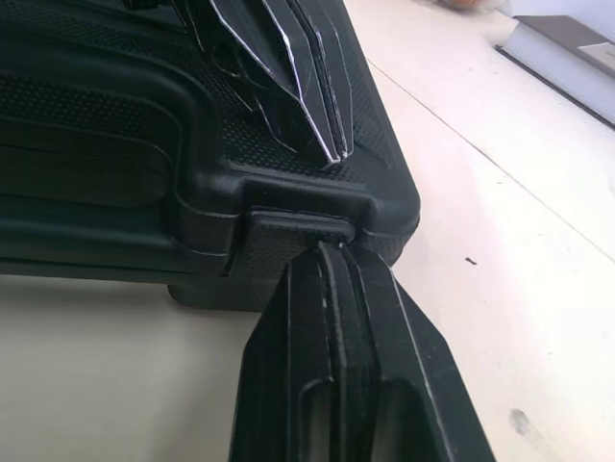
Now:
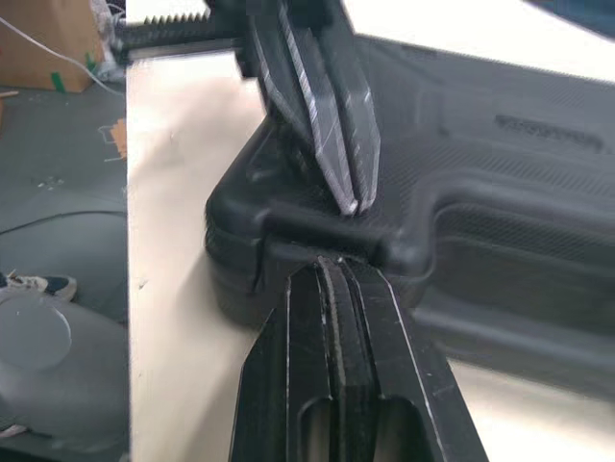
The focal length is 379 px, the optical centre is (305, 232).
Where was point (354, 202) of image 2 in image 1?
moved
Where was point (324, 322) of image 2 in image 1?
on the gripper
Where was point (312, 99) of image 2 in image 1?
moved
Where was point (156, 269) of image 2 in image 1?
out of view
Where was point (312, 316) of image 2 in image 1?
on the gripper
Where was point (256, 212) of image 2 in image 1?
moved
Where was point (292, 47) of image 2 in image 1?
out of view
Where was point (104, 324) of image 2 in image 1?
out of view
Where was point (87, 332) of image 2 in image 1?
out of view
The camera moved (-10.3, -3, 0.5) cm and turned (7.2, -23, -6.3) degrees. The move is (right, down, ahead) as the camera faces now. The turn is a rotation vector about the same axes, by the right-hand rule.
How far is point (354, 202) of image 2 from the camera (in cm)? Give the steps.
In image 1: it moved, so can't triangulate
Estimated depth ≈ 10.5 cm
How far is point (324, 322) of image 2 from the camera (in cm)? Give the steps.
In image 1: it moves with the camera, so can't triangulate
Estimated depth ≈ 6.5 cm
